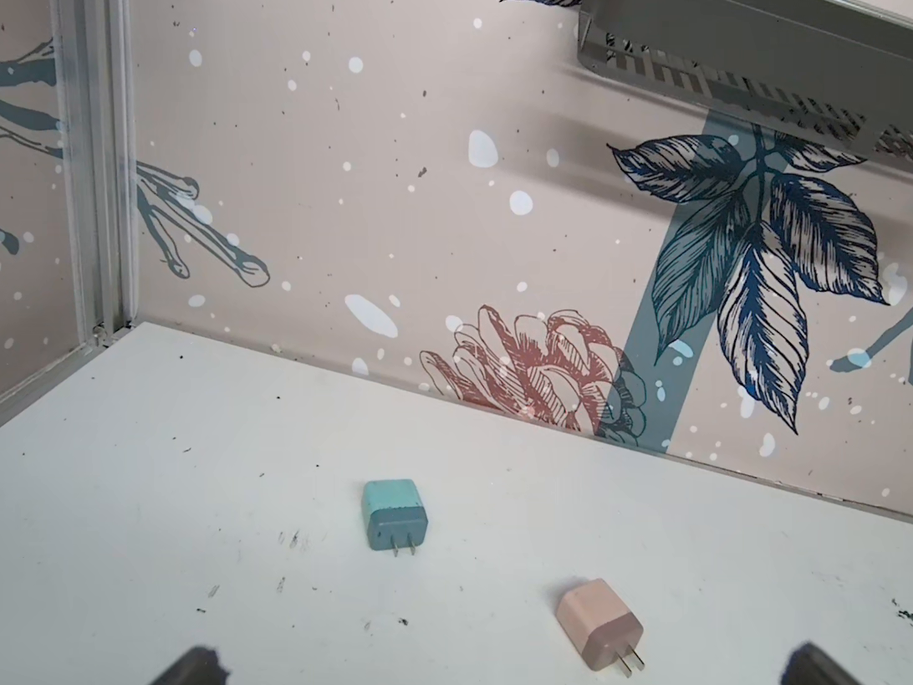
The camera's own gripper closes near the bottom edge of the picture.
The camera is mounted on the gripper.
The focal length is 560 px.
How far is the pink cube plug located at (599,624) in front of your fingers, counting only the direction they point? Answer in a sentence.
The pink cube plug located at (599,624) is 20 cm ahead.
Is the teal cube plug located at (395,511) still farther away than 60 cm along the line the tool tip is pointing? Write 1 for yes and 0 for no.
0
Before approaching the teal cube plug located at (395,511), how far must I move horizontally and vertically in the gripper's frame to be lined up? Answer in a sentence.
To line the gripper up with the teal cube plug located at (395,511) in its own frame, it should move 7 cm to the left and 20 cm down.
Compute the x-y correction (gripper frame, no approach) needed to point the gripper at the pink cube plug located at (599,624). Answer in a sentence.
The in-plane displacement from the gripper axis to the pink cube plug located at (599,624) amounts to 7 cm to the right and 24 cm down.
